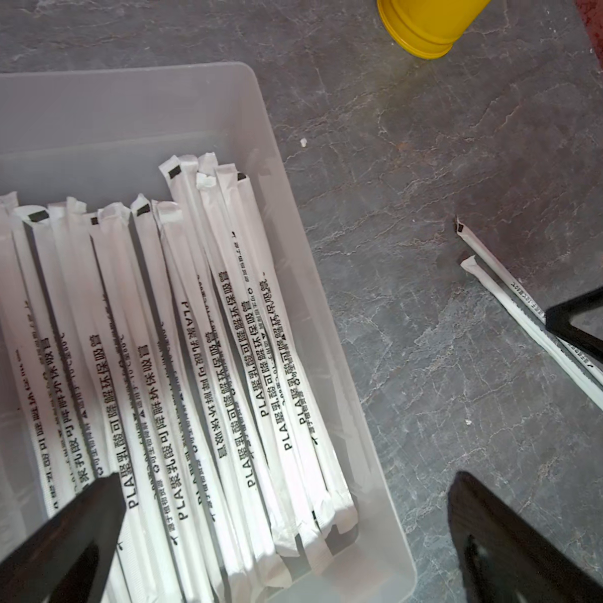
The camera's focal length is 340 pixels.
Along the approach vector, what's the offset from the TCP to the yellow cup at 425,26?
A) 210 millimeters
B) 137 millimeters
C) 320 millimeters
C

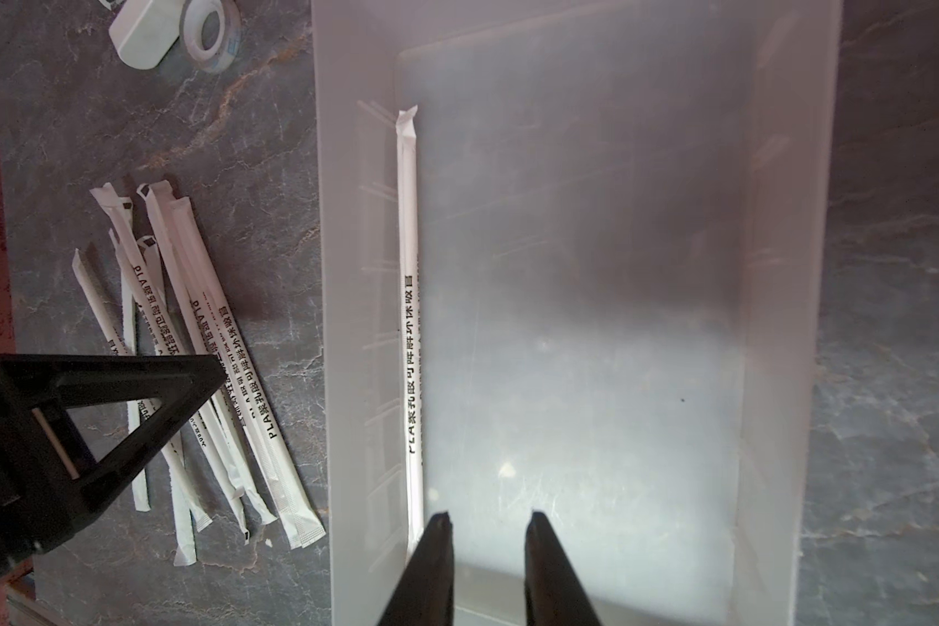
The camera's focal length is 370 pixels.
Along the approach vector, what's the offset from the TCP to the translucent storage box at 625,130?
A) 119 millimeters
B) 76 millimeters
A

